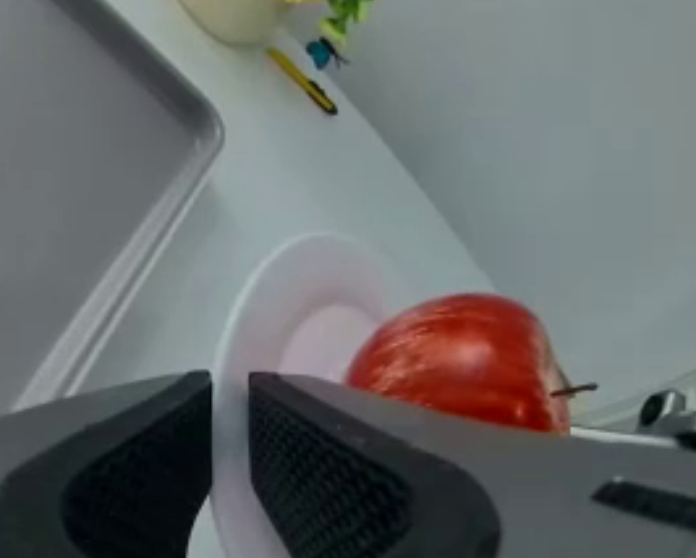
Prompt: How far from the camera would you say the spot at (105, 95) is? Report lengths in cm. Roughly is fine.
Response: Relative to the camera, the spot at (105, 95) sits at a depth of 16 centimetres.

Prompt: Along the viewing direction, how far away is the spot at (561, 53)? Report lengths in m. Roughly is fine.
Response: The depth of the spot at (561, 53) is 0.54 metres.

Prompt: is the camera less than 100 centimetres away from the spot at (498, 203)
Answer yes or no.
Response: yes

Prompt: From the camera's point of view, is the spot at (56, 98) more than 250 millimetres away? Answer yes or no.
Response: no

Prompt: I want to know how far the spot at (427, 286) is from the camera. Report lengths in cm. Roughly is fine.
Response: Measured from the camera, the spot at (427, 286) is 46 centimetres away.

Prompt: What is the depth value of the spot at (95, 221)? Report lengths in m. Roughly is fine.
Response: The estimated depth of the spot at (95, 221) from the camera is 0.14 metres.

